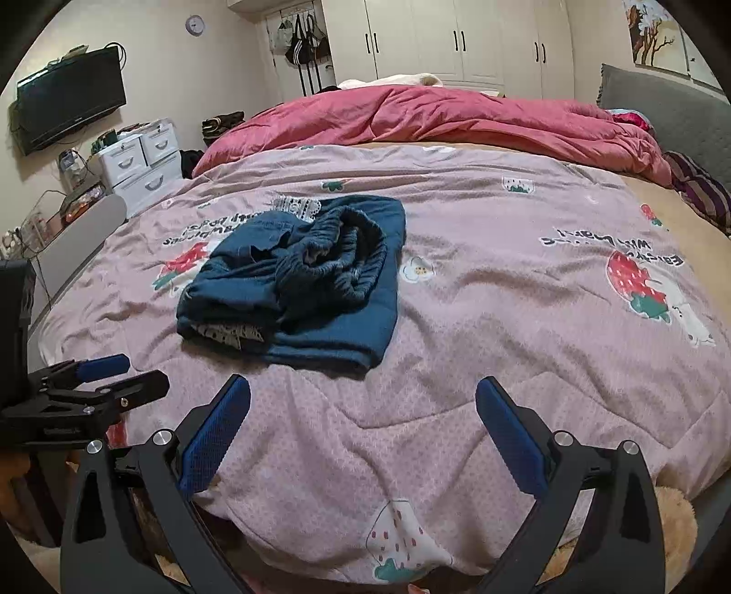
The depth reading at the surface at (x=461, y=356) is 16.8 centimeters.
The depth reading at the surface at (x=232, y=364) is 20.4 centimeters.
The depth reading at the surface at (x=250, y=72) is 211.4 centimeters.
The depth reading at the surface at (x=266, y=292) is 19.4 centimeters.
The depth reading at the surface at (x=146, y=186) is 107.5 centimeters.
